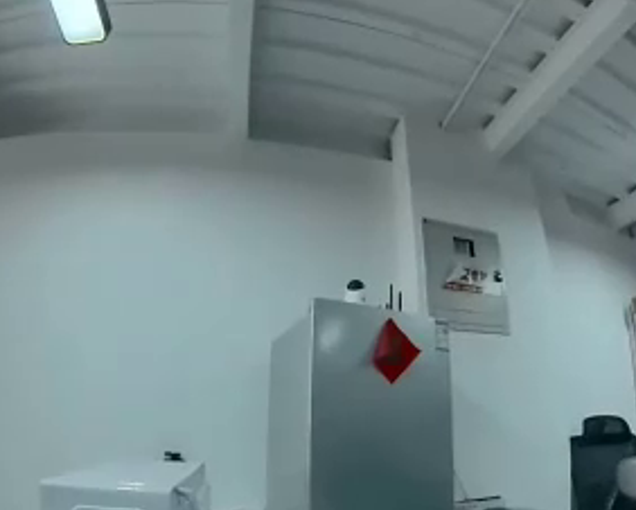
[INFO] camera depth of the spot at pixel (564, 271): 2.01 metres
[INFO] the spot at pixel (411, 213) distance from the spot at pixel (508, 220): 0.63 metres
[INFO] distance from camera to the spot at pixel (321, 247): 1.73 metres
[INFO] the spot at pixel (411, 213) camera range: 1.68 metres
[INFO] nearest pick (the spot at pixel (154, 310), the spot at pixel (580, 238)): the spot at pixel (154, 310)
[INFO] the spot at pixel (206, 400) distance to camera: 1.32 metres
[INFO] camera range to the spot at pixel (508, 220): 1.81 metres
